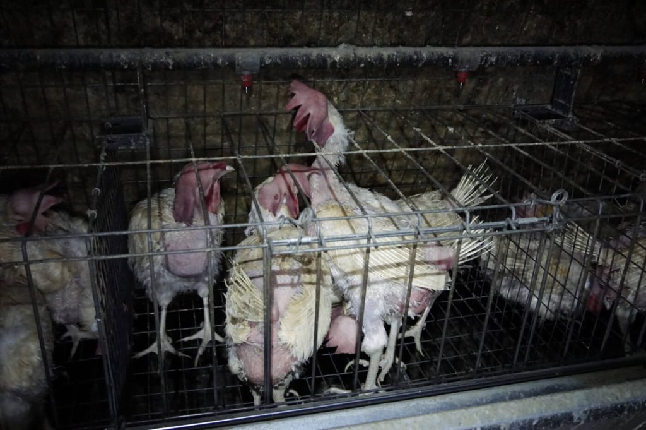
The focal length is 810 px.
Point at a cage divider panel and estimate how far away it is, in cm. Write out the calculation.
Location: (111, 278)
Opposite edges: (104, 146), (115, 422)
Size in pixels = √((115 - 104)² + (422 - 146)²) = 276 px
Physical size ≈ 38.0 cm
Depth = focal length × physical size / size in pixels = 810 × 38.0 / 276 = 111.5 cm
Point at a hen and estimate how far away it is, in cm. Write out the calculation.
Location: (353, 249)
Opposite edges: (296, 81), (392, 360)
Size in pixels = √((392 - 296)² + (360 - 81)²) = 295 px
Physical size ≈ 42.1 cm
Depth = focal length × physical size / size in pixels = 810 × 42.1 / 295 = 115.6 cm
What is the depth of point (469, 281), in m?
1.427
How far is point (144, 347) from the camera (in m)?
1.279
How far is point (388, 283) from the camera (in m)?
1.128
